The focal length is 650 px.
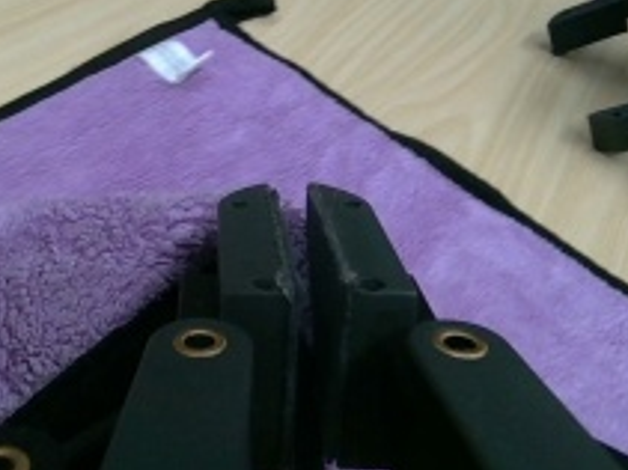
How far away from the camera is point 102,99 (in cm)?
23.7

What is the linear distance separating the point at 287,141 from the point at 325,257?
0.169 metres

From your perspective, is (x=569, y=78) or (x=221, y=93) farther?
(x=569, y=78)

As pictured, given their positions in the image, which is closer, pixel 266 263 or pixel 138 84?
pixel 266 263

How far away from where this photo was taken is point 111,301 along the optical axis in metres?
0.128

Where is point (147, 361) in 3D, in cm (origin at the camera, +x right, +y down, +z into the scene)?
(-1.8, 1.3, 6.8)

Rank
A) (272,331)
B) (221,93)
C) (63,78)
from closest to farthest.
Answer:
(272,331) → (63,78) → (221,93)

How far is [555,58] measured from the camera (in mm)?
383

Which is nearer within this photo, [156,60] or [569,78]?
[156,60]

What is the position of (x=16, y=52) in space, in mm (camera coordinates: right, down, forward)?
(-120, -74, 243)

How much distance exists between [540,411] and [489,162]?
9.71 inches

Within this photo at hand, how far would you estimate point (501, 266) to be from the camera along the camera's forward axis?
0.258 meters

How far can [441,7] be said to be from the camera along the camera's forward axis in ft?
1.238

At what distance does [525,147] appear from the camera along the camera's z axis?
12.46 inches

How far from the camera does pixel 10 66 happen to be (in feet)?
0.777

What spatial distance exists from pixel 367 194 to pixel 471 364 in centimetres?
18.7

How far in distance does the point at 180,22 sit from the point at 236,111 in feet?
0.200

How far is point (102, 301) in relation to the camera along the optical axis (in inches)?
5.05

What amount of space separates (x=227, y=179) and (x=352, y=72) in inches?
4.08

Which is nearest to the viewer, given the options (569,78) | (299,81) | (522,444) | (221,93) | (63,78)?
(522,444)

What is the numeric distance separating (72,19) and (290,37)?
0.103 metres

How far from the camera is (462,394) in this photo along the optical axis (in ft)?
0.219

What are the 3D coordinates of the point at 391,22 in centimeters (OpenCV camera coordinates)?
(4.1, -11.5, 35.0)
